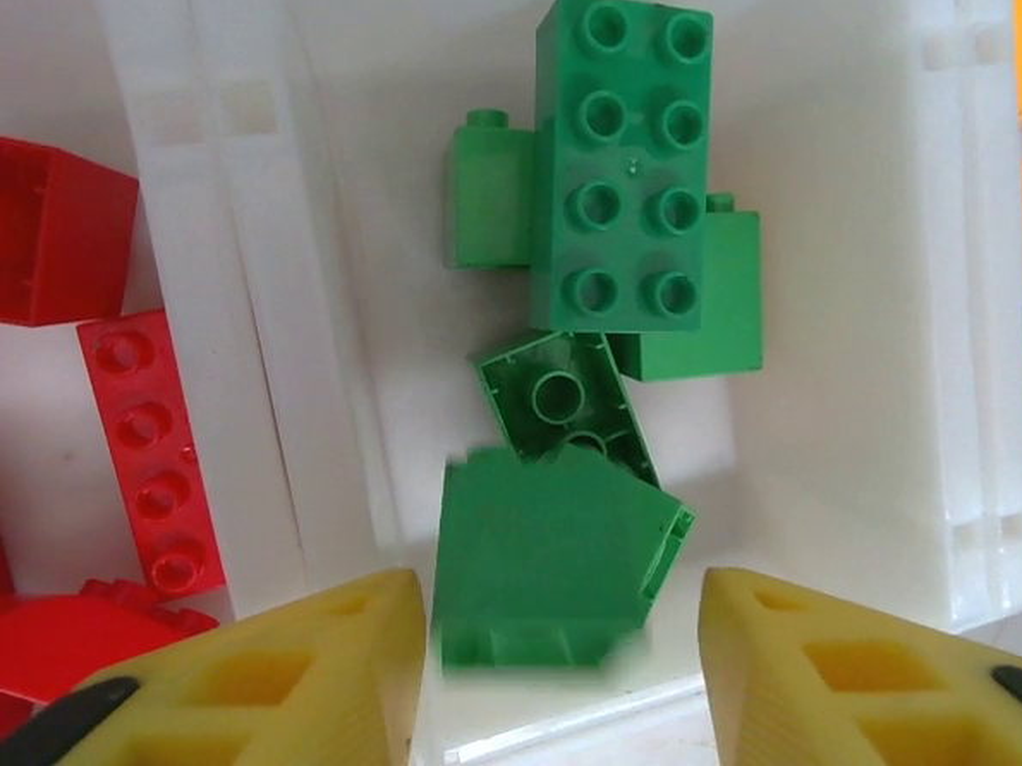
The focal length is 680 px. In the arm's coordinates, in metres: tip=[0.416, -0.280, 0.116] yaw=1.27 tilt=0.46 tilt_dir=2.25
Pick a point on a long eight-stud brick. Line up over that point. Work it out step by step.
Long eight-stud brick: at (622, 157)
Going straight down, the gripper lands at: (470, 461)
Gap right in the image: about 0.023 m
Gap up in the image: about 0.069 m
Image right, in the arm's axes = (cos(yaw), sin(yaw)) = (cos(1.27), sin(1.27)) = (0.296, 0.955)
Image up, in the arm's axes = (-sin(yaw), cos(yaw)) = (-0.955, 0.296)
Move = gap right * image right + gap up * image up = 0.023 * (0.296, 0.955) + 0.069 * (-0.955, 0.296) = (-0.059, 0.042) m
Target = tip + move = (0.416, -0.280) + (-0.059, 0.042) = (0.357, -0.238) m
Distance to move = sqrt((-0.059)^2 + 0.042^2) = 0.072 m
Lined up already (within 0.02 m)? 0.072 >= 0.02, so no
